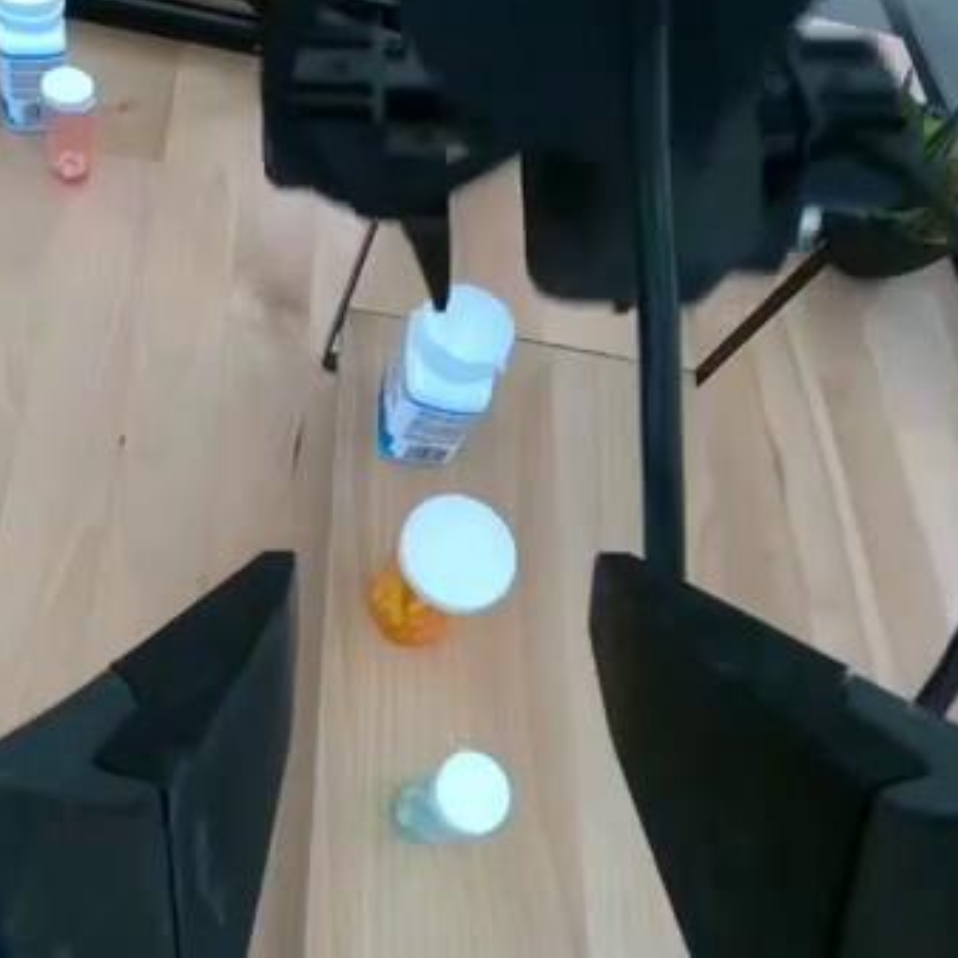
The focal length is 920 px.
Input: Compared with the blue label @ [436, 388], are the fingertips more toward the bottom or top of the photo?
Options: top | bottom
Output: bottom
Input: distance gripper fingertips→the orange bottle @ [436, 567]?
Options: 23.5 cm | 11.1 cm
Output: 23.5 cm
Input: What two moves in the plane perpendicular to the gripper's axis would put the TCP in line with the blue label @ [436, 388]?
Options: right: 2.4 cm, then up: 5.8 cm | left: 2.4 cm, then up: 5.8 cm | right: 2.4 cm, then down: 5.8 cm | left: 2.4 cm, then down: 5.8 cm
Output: right: 2.4 cm, then down: 5.8 cm
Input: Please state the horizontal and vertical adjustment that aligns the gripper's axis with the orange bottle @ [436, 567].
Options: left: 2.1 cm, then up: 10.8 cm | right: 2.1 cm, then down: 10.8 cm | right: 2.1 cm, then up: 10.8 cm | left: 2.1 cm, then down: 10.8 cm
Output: right: 2.1 cm, then down: 10.8 cm
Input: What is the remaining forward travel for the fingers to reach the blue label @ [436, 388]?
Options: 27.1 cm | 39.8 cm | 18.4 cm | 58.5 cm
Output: 27.1 cm
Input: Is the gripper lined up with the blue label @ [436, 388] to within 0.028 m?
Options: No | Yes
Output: No
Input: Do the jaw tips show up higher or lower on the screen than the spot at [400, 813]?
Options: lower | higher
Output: higher
